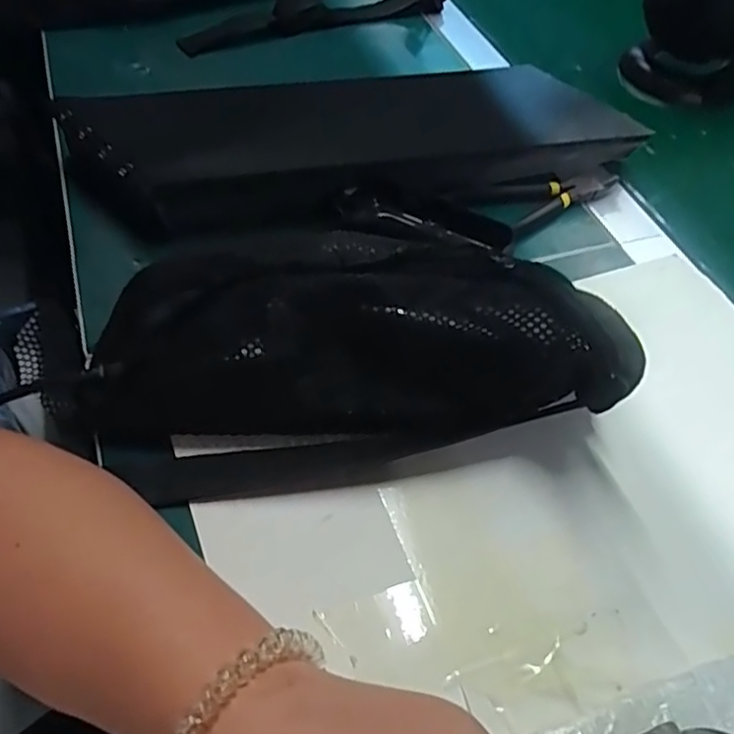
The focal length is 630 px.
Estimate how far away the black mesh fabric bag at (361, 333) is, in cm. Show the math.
Opposite edges: (112, 471), (631, 329)
Real span ≈ 26.4 cm
Span in pixels = √((631 − 112)² + (471 − 329)²) = 538 px
Depth = focal length × real span ÷ span in pixels = 630 × 26.4 ÷ 538 = 30.9 cm
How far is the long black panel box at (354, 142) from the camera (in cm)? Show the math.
Opposite edges: (79, 172), (651, 130)
Real span ≈ 40.3 cm
Span in pixels = √((651 − 79)² + (172 − 130)²) = 574 px
Depth = focal length × real span ÷ span in pixels = 630 × 40.3 ÷ 574 = 44.2 cm
